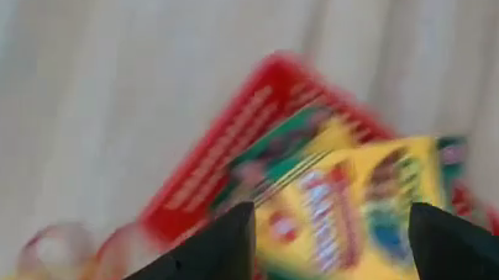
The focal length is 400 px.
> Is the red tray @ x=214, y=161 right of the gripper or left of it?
left
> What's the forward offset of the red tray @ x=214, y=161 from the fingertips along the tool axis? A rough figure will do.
9 centimeters
